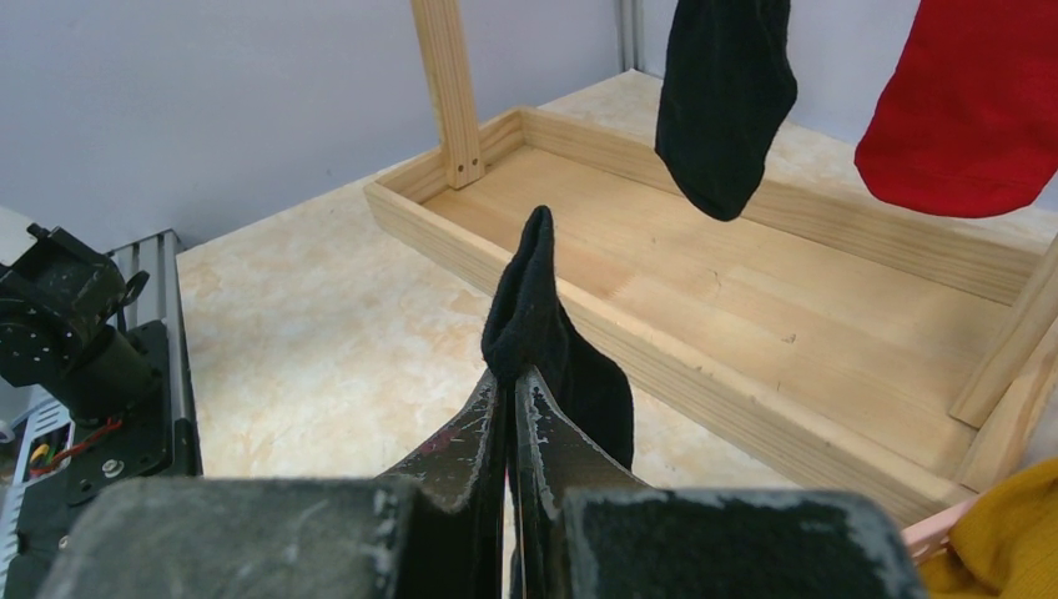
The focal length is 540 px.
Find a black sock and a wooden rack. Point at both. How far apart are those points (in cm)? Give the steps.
Black sock: pixel (729, 87), depth ≈ 23.6 cm
Wooden rack: pixel (835, 325), depth ≈ 40.1 cm
Offset across the image ≈ 17.9 cm
Depth offset = 40.1 - 23.6 = 16.5 cm
Straight-line distance = √(offset across the image² + depth offset²) = √(17.9² + 16.5²) = 24.3 cm
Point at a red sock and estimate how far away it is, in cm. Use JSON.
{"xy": [957, 150], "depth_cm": 24.1}
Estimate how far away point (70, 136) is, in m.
0.590
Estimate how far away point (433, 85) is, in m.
0.566
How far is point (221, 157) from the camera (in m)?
0.676
